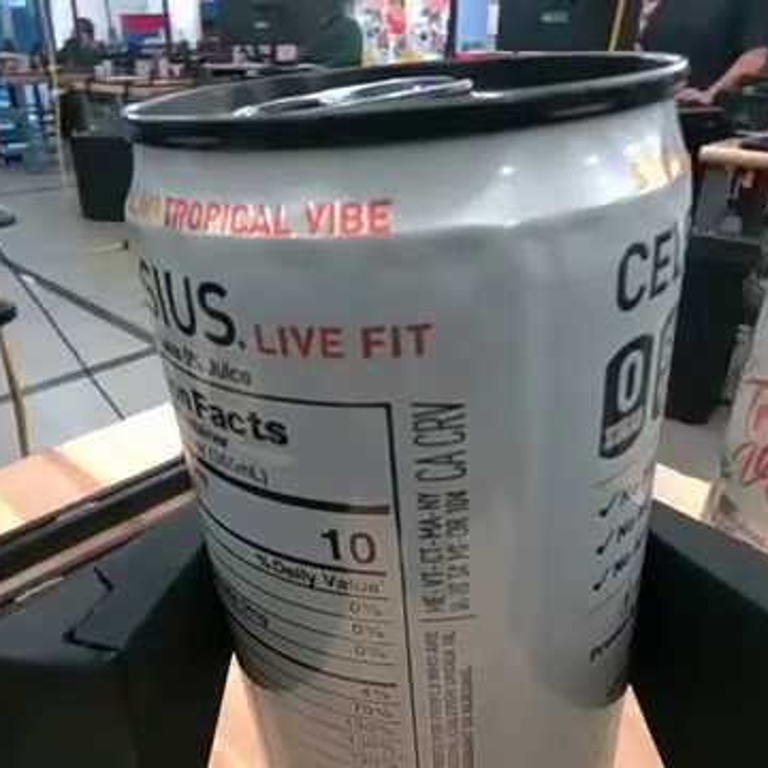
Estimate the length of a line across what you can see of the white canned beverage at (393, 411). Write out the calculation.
Actual size ≈ 4.6 cm
Opposite edges: (178, 411), (660, 411)
Apparent size = 660 − 178 = 482 px
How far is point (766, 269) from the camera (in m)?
2.14
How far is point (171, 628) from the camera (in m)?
0.07
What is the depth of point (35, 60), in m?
5.20
